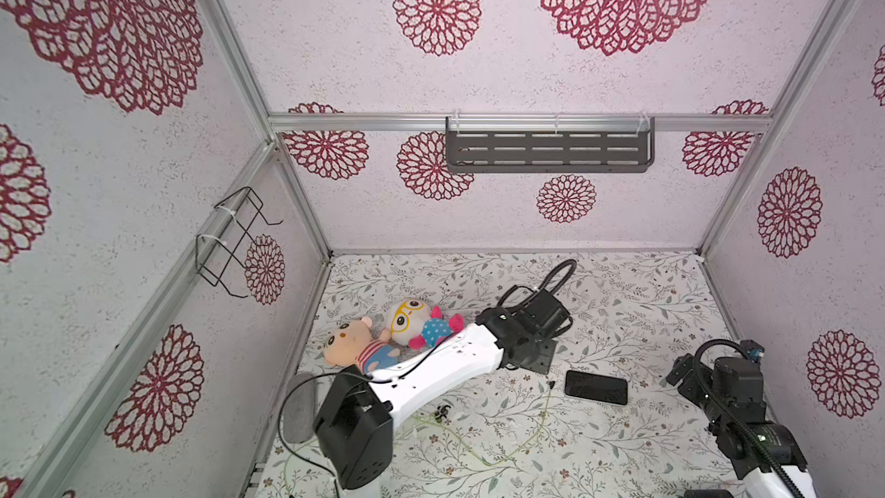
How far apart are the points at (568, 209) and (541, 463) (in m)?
0.696
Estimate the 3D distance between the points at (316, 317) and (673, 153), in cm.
104.3
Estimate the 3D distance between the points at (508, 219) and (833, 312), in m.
0.797
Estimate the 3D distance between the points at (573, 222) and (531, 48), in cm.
49.7
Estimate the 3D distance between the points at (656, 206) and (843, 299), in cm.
50.6
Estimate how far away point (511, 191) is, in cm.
112.4
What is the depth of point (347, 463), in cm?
46.6
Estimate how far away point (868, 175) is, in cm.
72.7
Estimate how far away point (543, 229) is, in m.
1.230
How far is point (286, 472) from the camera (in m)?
0.833
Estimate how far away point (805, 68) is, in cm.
84.2
